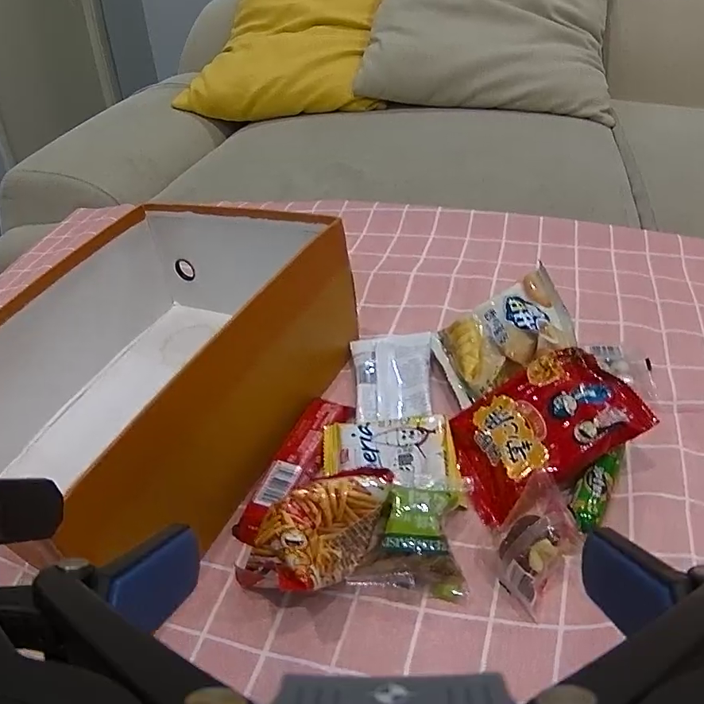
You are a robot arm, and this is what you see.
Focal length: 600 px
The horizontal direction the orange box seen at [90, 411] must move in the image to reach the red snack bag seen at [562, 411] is right.
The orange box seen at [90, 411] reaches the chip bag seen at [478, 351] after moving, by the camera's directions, 12 inches right, 2 inches up and 1 inch back.
